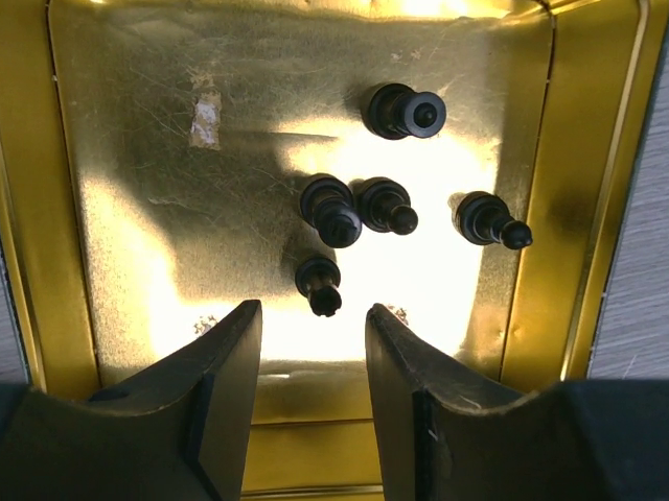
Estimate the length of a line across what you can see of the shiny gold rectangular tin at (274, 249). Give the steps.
Physical span ≈ 16.8 cm
Endpoints: (4, 249), (613, 249)
Apparent span = 613 - 4 = 609 px
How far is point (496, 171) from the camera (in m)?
0.173
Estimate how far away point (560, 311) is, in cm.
15.8
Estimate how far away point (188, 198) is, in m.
0.164
